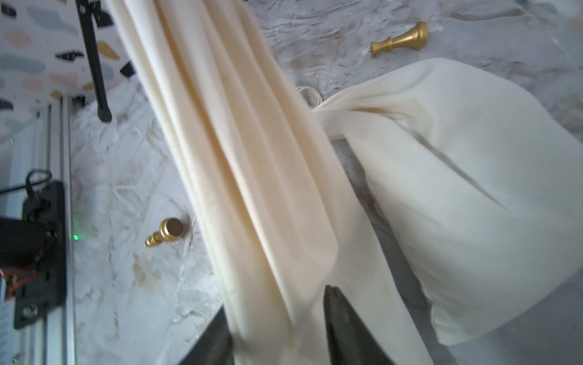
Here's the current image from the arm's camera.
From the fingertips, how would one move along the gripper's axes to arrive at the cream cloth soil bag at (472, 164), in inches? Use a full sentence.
For the jaws to reach the cream cloth soil bag at (472, 164), they need to travel 5.1 in to the right, 1.3 in up and 2.8 in forward.
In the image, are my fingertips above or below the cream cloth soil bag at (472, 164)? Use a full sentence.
In the image, the fingertips are below the cream cloth soil bag at (472, 164).
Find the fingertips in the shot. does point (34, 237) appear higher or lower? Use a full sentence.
In the shot, point (34, 237) appears higher than the fingertips.
